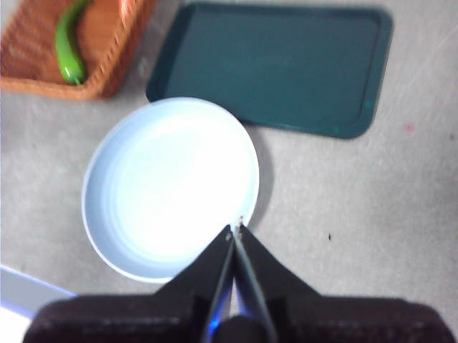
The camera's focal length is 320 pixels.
Q1. I'm trying to figure out where the pepper is compared to the tips of the gripper fingers. Can you give me x, y, z in cm? The axes follow the camera: x right, y down, z forward.
A1. [-22.3, -19.9, 30.7]

